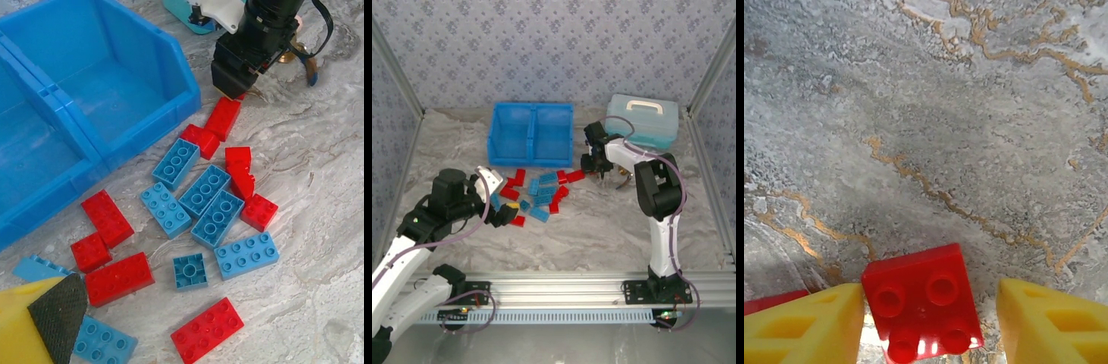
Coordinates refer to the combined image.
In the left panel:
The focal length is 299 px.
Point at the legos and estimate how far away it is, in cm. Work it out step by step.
Pixel: (218, 216)
Edges: (201, 244), (232, 194)
Apparent size = sqrt((232 - 201)**2 + (244 - 194)**2) = 59 px
True size ~ 6.7 cm
Distance from the camera = focal length * true size / apparent size = 299 * 6.7 / 59 = 34.0 cm
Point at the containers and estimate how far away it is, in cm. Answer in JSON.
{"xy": [175, 76], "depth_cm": 39.0}
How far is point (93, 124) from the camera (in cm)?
42.9
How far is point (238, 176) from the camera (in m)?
0.352
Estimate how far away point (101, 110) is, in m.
0.444
